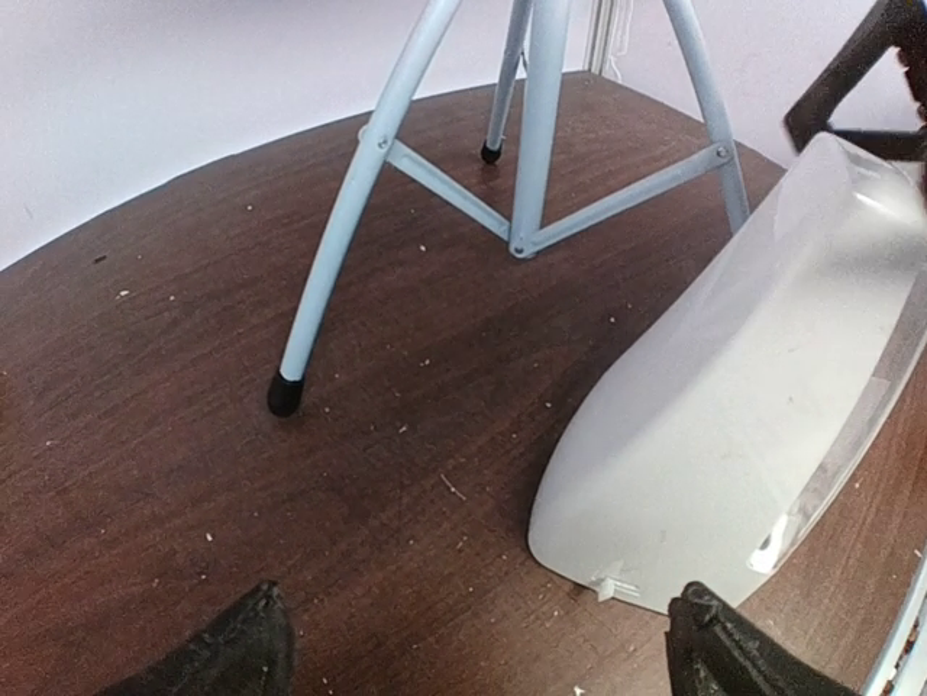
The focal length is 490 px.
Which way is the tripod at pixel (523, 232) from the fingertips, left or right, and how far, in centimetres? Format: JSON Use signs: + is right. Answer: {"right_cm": 2.7}
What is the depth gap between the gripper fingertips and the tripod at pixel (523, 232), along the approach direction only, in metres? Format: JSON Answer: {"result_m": 0.250}
